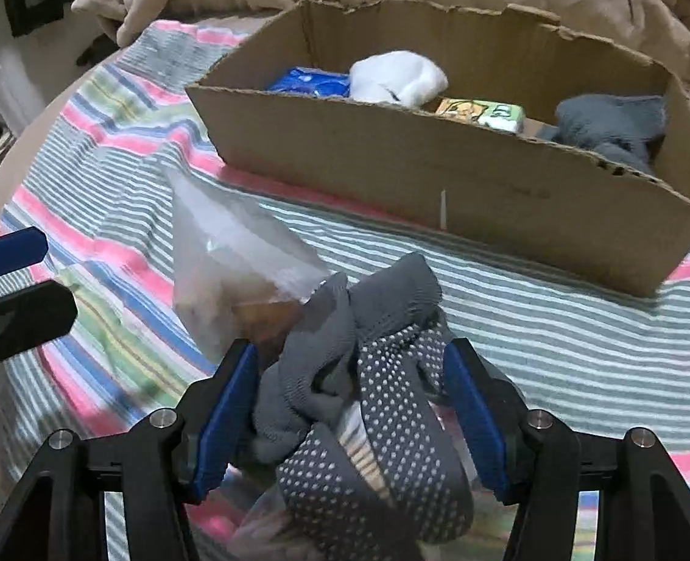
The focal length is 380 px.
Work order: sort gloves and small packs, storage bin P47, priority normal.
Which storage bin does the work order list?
Bin P47.
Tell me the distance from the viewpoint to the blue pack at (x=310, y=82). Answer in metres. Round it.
0.22 meters.
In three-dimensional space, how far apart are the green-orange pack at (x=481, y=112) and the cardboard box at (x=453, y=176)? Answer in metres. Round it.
0.06 meters.
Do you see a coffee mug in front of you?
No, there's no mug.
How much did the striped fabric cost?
I can't tell from the photo.
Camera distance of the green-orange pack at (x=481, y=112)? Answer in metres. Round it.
0.16 meters.
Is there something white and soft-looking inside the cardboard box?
Yes, there is.
